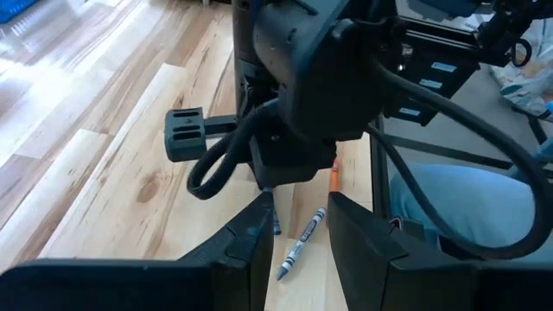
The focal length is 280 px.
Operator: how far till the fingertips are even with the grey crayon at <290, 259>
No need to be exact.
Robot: 13 cm along the approach axis.
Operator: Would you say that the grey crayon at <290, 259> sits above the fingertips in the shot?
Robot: No.
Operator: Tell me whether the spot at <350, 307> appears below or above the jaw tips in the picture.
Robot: The spot at <350, 307> appears below the jaw tips in the picture.
